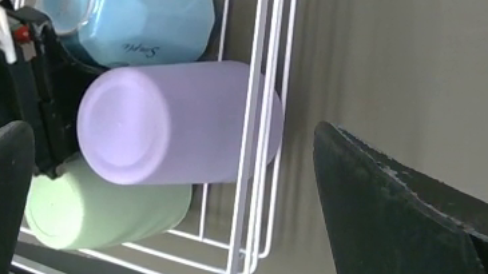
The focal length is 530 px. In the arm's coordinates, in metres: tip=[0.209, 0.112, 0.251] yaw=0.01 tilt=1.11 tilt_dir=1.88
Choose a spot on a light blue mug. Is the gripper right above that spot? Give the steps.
Light blue mug: at (119, 8)
Going straight down, the gripper lands at: (356, 140)
Error right in the image ~ -0.104 m
Error up in the image ~ 0.074 m
Image right, in the arm's axes = (cos(yaw), sin(yaw)) = (cos(0.01), sin(0.01)) = (1.000, 0.010)
Image up, in the arm's axes = (-sin(yaw), cos(yaw)) = (-0.010, 1.000)
Move = error right * image right + error up * image up = -0.104 * (1.000, 0.010) + 0.074 * (-0.010, 1.000) = (-0.105, 0.073) m
Target = tip + move = (0.209, 0.112) + (-0.105, 0.073) = (0.104, 0.185) m
Distance to move = sqrt((-0.105)**2 + 0.073**2) = 0.128 m
Lined up (within 0.02 m)? 0.128 >= 0.02, so no
